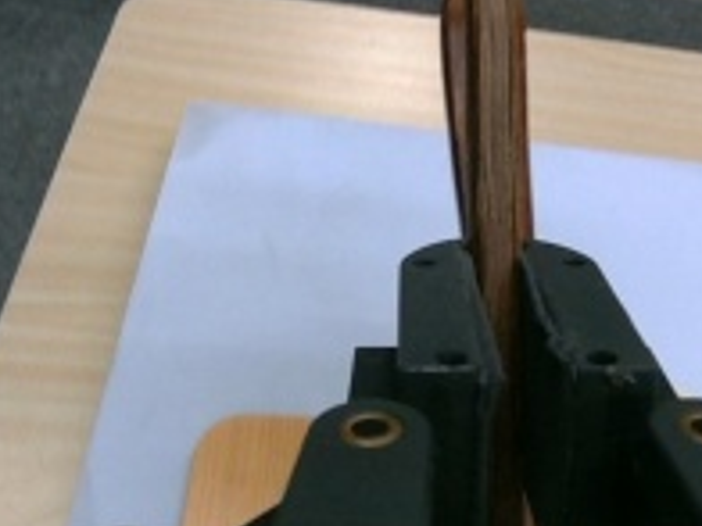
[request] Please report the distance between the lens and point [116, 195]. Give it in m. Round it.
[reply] About 0.28 metres from the camera.
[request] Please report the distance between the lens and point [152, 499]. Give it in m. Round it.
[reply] About 0.20 metres from the camera.
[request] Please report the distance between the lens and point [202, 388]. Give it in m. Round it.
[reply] About 0.22 metres from the camera.
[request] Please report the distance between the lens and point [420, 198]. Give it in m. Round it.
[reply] About 0.26 metres from the camera.
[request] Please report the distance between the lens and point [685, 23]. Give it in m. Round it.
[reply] About 1.48 metres from the camera.
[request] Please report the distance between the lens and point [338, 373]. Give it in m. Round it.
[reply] About 0.22 metres from the camera.
